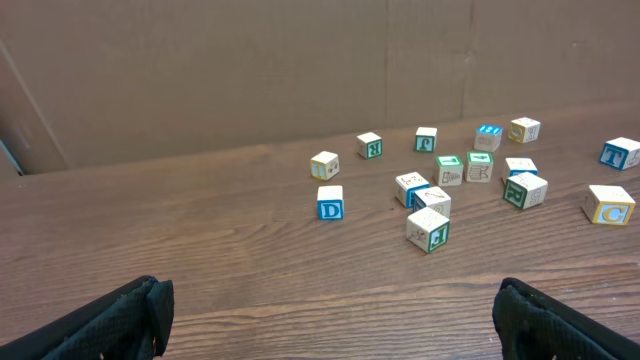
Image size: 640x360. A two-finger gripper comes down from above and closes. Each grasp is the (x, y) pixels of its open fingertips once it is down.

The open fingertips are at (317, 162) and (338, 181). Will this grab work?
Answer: Yes

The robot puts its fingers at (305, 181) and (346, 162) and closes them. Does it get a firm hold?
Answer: Yes

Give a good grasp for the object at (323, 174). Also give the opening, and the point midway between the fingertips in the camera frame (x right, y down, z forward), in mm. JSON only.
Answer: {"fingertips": [[304, 173], [346, 168]], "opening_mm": 62, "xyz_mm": [6, -14, 482]}

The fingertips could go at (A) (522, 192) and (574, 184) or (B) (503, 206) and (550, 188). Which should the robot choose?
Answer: B

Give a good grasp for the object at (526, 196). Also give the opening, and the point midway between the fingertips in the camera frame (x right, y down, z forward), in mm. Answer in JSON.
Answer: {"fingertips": [[498, 201], [553, 192]], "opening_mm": 68, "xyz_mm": [239, 19, 376]}

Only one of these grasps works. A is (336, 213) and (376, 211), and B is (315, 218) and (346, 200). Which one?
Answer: B

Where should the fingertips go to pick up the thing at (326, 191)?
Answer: [[311, 209], [352, 208]]

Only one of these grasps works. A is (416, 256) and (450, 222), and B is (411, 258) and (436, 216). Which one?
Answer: A

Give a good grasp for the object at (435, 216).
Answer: [[385, 229], [470, 243]]

